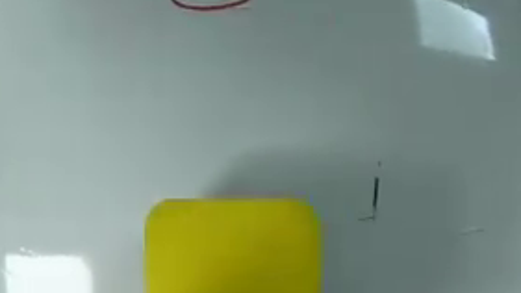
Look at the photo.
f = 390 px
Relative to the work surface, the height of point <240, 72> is zero inches.
